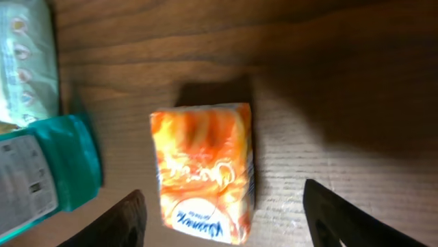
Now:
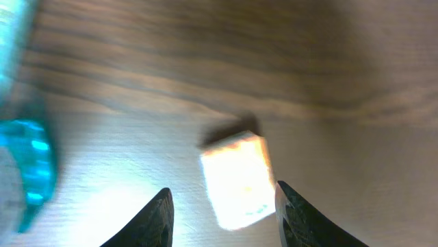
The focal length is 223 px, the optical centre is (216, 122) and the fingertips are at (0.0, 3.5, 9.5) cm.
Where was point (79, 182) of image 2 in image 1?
[113, 169]
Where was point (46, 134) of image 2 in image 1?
[86, 126]
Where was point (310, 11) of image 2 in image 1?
out of view
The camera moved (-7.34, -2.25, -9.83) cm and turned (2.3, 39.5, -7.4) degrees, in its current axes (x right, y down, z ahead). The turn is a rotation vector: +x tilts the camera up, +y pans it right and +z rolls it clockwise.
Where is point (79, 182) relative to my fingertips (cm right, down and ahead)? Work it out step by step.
Match in image 1: (113, 169)
Lens distortion: small
Without the rotation = (113, 169) rotated by (-2.3, -39.5, 7.4) degrees = (-272, 190)
Disparity in x = -272 - 79 = -351 px
Pixels from centre = -272 - 216 = -488 px
Depth = (focal length × move right - pixels from centre × move ahead) / disparity = (223 × (-7.34) - (-488) × (-9.83)) / (-351) = (-1636.82 - 4797.04) / (-351) = -6433.86 / (-351) = 18.3 cm
Right of the camera ≈ -11.5 cm
Down from the camera ≈ 4.9 cm
From the fingertips = (right, down, depth) - fingertips = (-11.5, 4.9, 18.3) - (0.0, 3.5, 9.5) = (-11.5, 1.4, 8.8) cm
Would the fingertips close on that exact spot? no
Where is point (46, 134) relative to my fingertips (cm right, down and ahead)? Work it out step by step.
Match in image 1: (86, 126)
Lens distortion: small
Without the rotation = (86, 126) rotated by (-2.3, -39.5, 7.4) degrees = (-386, 86)
Disparity in x = -386 - 46 = -432 px
Pixels from centre = -386 - 216 = -602 px
Depth = (focal length × move right - pixels from centre × move ahead) / disparity = (223 × (-7.34) - (-602) × (-9.83)) / (-432) = (-1636.82 - 5917.66) / (-432) = -7554.48 / (-432) = 17.5 cm
Right of the camera ≈ -13.6 cm
Down from the camera ≈ 0.9 cm
From the fingertips = (right, down, depth) - fingertips = (-13.6, 0.9, 17.5) - (0.0, 3.5, 9.5) = (-13.6, -2.6, 8.0) cm
Would the fingertips close on that exact spot? no
